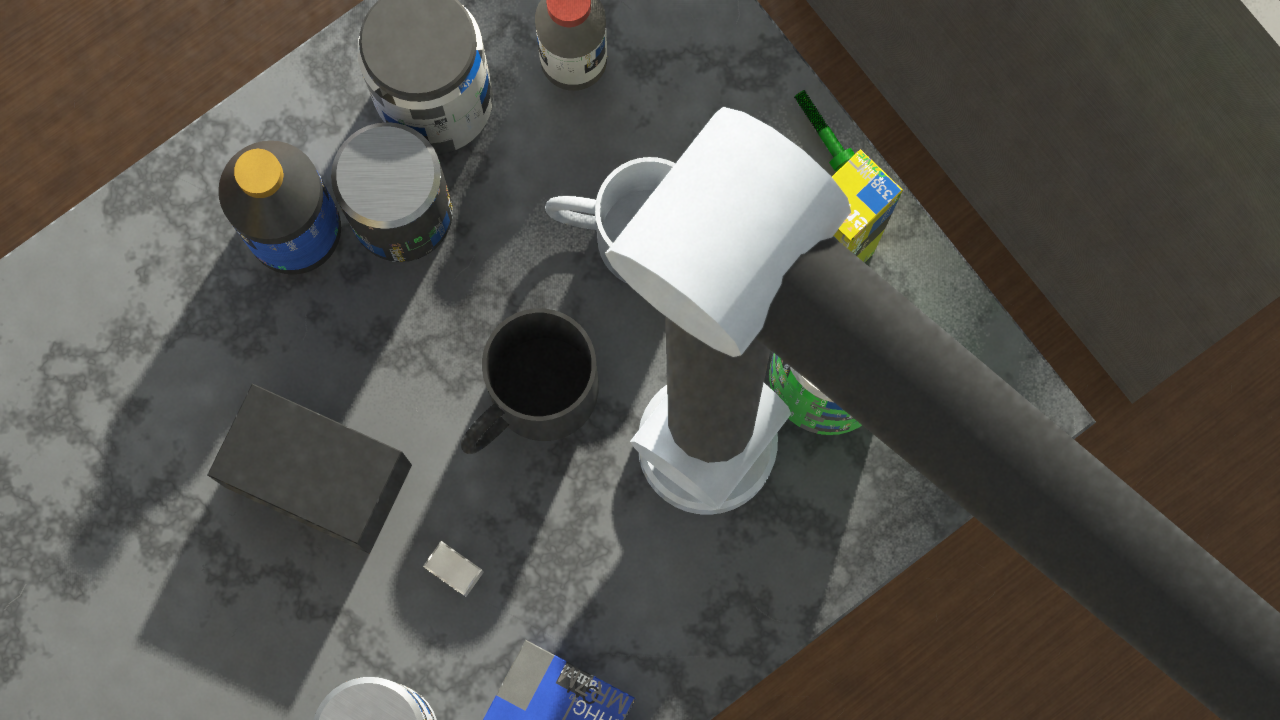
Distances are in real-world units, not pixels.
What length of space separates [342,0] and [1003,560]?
883 millimetres

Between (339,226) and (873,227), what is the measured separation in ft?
1.29

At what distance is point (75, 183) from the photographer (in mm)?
2288

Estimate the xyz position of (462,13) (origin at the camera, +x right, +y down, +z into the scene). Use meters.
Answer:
(-0.119, -0.232, 1.504)

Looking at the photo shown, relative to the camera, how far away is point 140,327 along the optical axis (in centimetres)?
160.6

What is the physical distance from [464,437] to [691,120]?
298 millimetres

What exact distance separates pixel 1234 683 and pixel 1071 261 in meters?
1.12

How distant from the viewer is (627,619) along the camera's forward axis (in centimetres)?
157.0

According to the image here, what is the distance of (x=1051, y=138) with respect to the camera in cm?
195.0

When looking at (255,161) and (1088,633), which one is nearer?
(255,161)

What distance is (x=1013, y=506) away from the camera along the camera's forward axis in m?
1.00

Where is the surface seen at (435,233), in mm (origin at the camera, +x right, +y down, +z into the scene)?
(-144, -89, 1579)

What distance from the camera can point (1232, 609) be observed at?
1.03 meters

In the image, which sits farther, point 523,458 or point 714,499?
point 523,458

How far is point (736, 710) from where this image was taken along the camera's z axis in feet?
7.20

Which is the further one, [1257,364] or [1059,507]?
[1257,364]

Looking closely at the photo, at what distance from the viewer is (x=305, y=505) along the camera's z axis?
1513 mm
